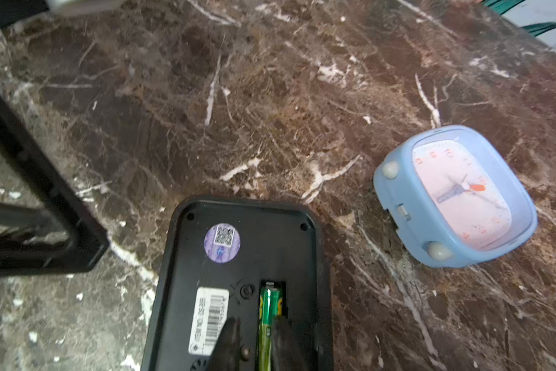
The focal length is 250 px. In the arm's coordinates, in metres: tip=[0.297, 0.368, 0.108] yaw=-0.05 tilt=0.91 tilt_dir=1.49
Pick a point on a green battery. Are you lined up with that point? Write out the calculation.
Green battery: at (268, 300)
Going straight down, the gripper lands at: (250, 322)
Error right in the picture ≈ 0.010 m
Error up in the picture ≈ 0.011 m
Picture right, in the arm's axes = (cos(yaw), sin(yaw)) = (cos(-0.05), sin(-0.05)) = (0.999, -0.050)
Picture up, in the arm's axes = (-sin(yaw), cos(yaw)) = (0.050, 0.999)
Move = error right · picture right + error up · picture up = 0.010 · (0.999, -0.050) + 0.011 · (0.050, 0.999) = (0.011, 0.010) m
New position = tip + move = (0.297, 0.368) + (0.011, 0.010) = (0.308, 0.378) m
Length of the move = √(0.011² + 0.010²) = 0.015 m
Lined up (within 0.02 m)? 0.015 < 0.02, so yes
